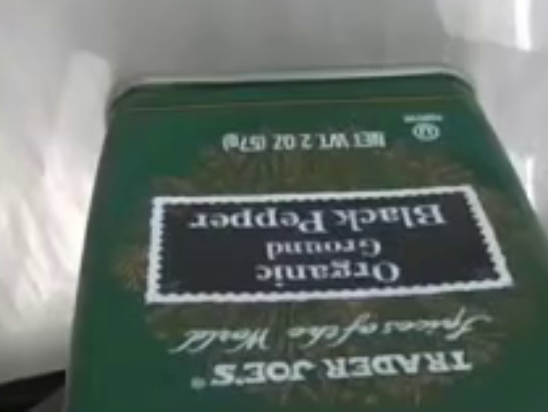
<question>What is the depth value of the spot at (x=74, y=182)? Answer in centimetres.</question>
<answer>16 centimetres</answer>
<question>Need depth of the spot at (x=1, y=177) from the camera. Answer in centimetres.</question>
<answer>15 centimetres</answer>
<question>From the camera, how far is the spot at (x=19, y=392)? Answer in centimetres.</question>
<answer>18 centimetres</answer>
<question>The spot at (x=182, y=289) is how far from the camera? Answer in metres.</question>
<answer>0.10 metres</answer>
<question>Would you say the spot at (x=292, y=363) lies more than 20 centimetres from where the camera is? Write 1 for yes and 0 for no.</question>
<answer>0</answer>
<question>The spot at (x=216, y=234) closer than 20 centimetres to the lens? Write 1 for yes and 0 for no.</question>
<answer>1</answer>
